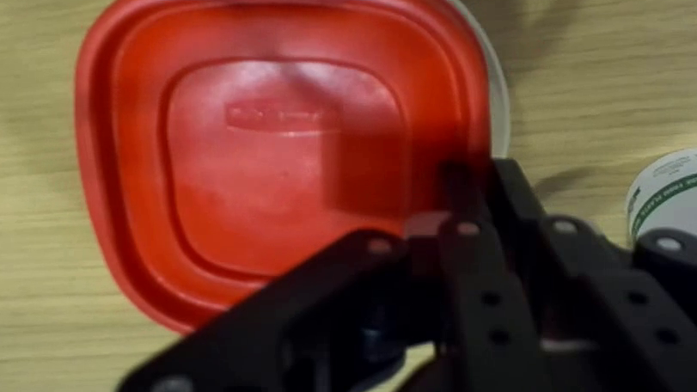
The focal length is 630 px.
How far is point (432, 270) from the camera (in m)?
0.122
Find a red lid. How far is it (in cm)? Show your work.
Pixel: (283, 76)
Opposite edges: (85, 193), (464, 18)
Span in pixels = √((464 - 85)² + (193 - 18)²) = 417 px
Real span ≈ 11.7 cm
Distance from the camera = focal length · real span / span in pixels = 630 · 11.7 / 417 = 17.7 cm
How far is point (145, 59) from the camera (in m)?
0.168
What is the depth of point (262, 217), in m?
0.185
